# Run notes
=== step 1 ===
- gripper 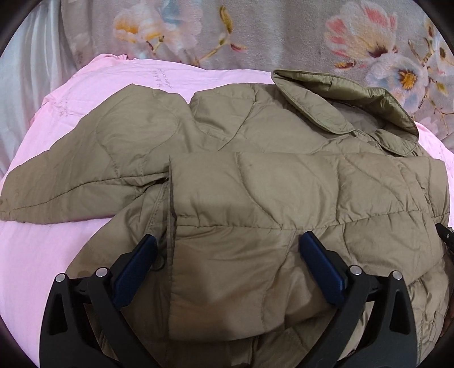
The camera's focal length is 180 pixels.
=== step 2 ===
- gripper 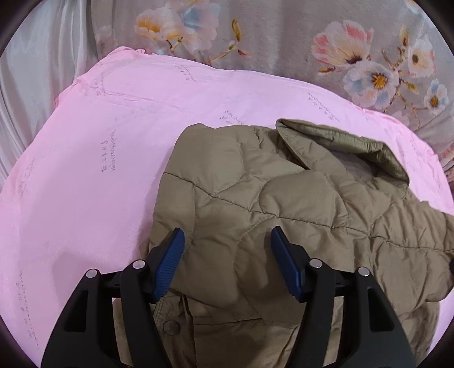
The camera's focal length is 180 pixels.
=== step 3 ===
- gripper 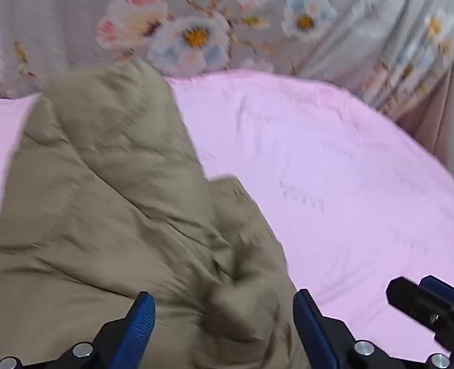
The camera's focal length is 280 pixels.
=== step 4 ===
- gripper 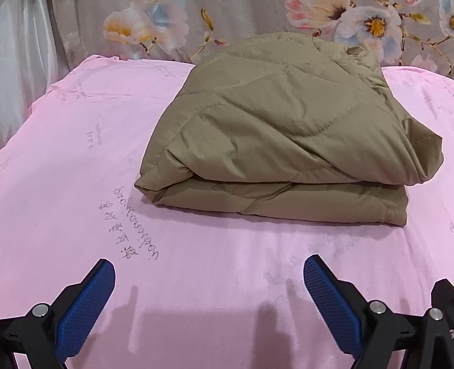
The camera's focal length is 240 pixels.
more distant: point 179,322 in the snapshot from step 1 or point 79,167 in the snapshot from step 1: point 79,167 in the snapshot from step 1
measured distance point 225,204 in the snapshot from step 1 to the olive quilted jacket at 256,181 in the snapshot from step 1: 0.03 m
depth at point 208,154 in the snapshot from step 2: 0.16 m
